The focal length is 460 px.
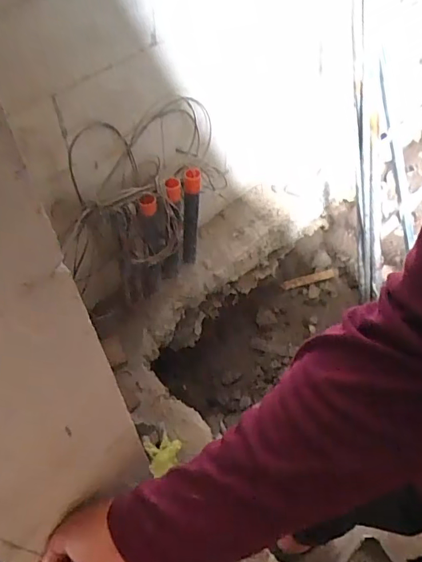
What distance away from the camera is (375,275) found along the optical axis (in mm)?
1895

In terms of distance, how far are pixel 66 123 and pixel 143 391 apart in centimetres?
80.4

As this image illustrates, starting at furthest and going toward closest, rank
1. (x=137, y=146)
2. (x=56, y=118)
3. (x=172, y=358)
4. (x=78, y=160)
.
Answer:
(x=172, y=358) → (x=137, y=146) → (x=78, y=160) → (x=56, y=118)

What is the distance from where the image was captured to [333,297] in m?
2.089

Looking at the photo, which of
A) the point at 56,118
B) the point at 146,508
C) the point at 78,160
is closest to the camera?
the point at 146,508

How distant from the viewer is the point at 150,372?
1489 mm

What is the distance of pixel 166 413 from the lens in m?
1.349

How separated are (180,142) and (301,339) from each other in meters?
1.018

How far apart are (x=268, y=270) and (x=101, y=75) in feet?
3.658

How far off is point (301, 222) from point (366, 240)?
12.61 inches

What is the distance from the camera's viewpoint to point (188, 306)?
1628 millimetres

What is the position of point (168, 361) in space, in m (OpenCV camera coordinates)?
(-0.163, 0.312, 1.766)

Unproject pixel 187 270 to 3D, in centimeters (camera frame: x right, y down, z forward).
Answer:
(-8.3, -3.7, 163.2)

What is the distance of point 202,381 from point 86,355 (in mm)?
1555

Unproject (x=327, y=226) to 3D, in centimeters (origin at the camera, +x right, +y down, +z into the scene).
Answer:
(52.2, -24.6, 204.3)

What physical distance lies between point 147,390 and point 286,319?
78.9cm

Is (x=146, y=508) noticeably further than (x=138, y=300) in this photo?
No

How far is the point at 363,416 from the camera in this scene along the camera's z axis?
281mm

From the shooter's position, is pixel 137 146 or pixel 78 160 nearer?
pixel 78 160

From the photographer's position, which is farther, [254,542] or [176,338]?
[176,338]

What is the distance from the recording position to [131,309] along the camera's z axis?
152.5 centimetres

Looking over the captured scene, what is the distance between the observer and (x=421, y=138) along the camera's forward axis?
101.08 inches

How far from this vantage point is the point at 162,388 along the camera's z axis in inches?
57.00
